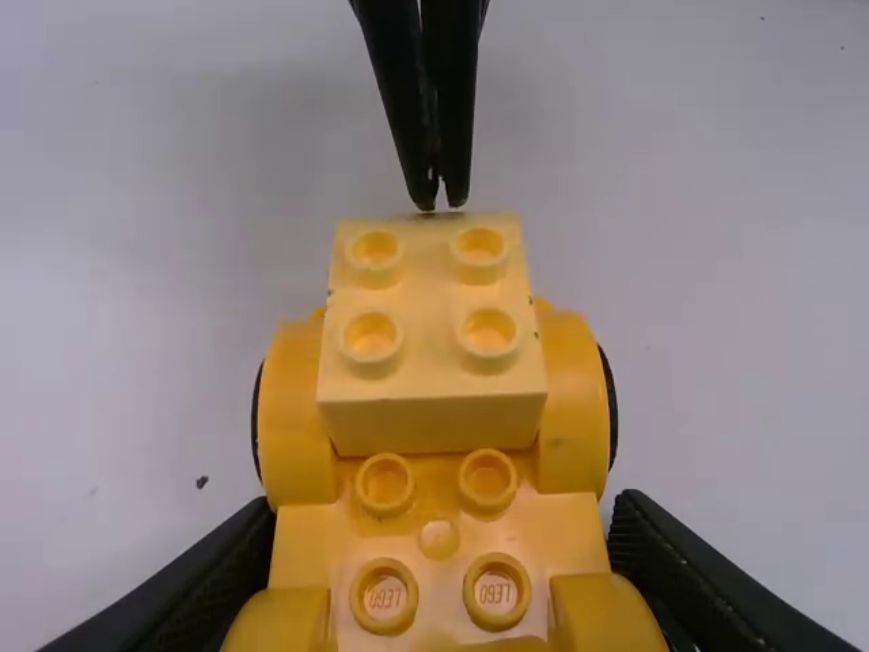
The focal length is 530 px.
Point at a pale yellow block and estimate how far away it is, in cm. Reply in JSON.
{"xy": [432, 319], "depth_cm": 8.2}
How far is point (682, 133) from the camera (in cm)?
17.0
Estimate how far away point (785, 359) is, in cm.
12.5
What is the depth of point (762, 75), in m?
0.189
